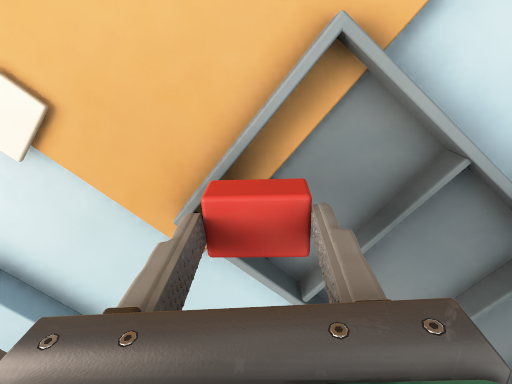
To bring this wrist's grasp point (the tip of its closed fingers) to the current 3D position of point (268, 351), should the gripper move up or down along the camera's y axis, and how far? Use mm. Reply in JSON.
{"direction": "down", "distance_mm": 17}

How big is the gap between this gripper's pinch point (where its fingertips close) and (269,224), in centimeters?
0.9

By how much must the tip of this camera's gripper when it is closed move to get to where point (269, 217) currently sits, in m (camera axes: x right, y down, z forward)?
(0.007, -0.004, -0.008)

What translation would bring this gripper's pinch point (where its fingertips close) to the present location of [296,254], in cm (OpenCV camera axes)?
(2.2, 1.8, 0.1)

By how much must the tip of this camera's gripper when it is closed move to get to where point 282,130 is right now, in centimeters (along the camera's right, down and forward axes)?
(1.9, -6.3, 4.8)

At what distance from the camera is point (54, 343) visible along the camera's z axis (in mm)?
71

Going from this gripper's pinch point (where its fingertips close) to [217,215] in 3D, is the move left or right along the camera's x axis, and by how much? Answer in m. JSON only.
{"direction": "left", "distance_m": 0.022}

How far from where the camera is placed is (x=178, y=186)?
9.17 inches

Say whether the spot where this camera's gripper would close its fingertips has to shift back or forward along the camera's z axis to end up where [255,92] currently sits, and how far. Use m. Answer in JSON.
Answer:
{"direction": "forward", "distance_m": 0.039}

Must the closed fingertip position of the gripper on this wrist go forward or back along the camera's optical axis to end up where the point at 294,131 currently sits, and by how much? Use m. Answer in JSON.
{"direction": "forward", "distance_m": 0.048}

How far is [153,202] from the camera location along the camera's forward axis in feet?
0.786

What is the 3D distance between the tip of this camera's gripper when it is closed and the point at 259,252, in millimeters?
17

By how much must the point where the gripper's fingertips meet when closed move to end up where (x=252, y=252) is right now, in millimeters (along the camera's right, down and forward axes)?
(-3, 17, 2)

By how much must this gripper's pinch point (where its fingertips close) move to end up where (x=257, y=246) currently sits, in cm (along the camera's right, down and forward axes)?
(0.0, 1.3, 0.0)

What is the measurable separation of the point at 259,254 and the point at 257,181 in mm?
43

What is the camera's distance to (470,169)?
21.7 centimetres

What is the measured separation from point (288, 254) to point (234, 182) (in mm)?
52

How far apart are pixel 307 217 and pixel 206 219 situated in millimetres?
55

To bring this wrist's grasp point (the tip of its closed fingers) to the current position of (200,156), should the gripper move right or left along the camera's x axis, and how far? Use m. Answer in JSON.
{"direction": "left", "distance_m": 0.044}

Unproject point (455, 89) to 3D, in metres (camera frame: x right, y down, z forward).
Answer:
(0.143, -0.074, 0.207)
